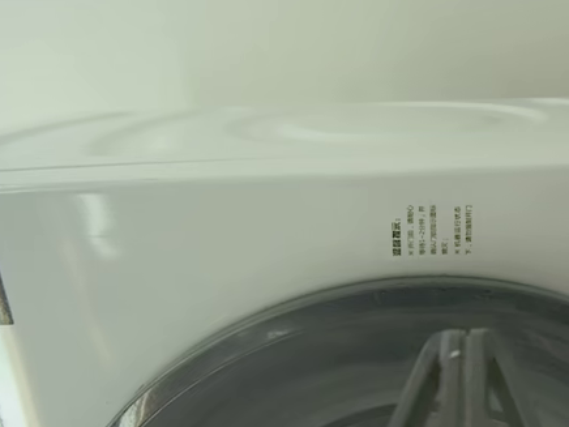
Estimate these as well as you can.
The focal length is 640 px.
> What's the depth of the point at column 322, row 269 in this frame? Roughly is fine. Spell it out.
forty centimetres
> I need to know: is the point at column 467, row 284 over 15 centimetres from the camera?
yes
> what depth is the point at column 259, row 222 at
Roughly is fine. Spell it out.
forty centimetres
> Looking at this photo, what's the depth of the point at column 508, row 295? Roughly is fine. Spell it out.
thirty-six centimetres
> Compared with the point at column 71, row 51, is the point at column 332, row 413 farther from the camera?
no
